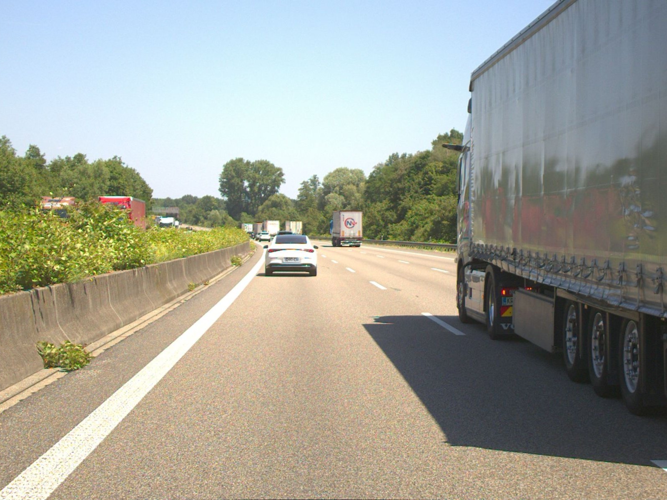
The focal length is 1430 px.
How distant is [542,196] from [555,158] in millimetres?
1012

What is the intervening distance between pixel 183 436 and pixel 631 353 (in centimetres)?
412

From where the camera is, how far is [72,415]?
11.6 metres

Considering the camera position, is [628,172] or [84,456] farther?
[628,172]

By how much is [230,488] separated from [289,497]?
500mm

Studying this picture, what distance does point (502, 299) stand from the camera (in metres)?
20.3

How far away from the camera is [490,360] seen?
16.9 m

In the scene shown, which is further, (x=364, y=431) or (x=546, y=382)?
(x=546, y=382)

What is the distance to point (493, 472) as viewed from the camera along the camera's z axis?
9037mm

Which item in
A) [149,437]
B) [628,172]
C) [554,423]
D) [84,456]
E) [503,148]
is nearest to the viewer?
[84,456]

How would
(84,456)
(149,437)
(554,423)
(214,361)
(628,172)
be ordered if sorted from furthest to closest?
(214,361)
(628,172)
(554,423)
(149,437)
(84,456)

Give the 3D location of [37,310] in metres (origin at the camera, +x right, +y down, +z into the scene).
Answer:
(-3.27, 0.66, 15.73)

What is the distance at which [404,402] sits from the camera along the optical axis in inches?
496

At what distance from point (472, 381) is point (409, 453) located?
15.9ft

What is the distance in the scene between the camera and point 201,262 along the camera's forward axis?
3914 cm

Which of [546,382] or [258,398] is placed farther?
[546,382]

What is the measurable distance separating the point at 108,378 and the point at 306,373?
2.13 meters

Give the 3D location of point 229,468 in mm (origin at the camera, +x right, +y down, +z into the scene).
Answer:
(-660, 1384, 9104)

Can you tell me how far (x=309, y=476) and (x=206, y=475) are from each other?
644mm

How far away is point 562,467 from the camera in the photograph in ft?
30.5

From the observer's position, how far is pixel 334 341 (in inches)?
771

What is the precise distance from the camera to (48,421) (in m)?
11.1

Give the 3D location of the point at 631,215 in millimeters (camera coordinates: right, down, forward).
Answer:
(2438, -279, 11713)
